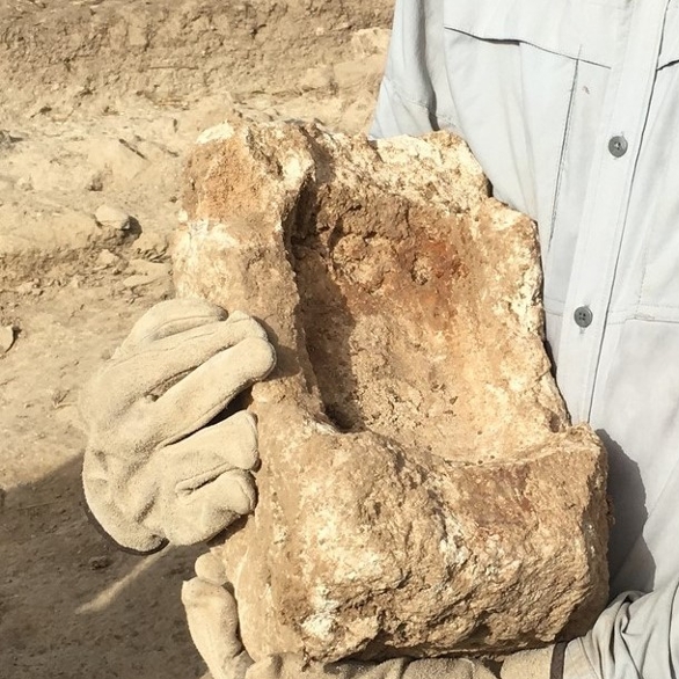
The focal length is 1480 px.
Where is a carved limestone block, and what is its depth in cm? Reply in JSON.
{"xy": [393, 402], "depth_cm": 100.5}
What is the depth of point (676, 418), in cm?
94.1
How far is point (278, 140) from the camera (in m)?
1.01
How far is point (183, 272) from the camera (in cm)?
98.7
